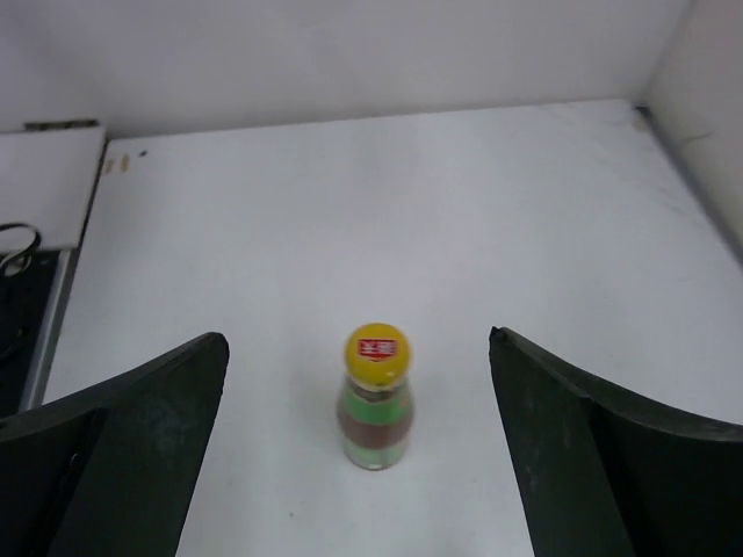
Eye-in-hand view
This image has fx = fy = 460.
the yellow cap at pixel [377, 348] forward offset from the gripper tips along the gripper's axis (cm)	4
